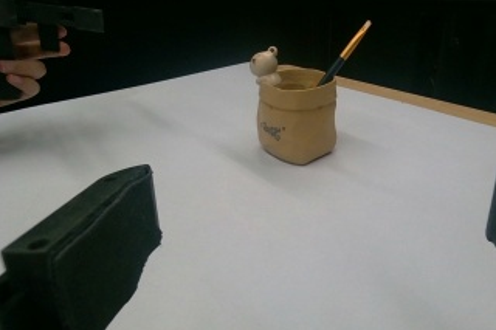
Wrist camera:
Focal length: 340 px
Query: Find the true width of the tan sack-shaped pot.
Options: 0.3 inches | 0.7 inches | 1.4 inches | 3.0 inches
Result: 3.0 inches
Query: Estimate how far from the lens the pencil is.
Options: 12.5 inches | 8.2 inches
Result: 12.5 inches
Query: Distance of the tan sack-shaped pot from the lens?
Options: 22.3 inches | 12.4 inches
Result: 12.4 inches
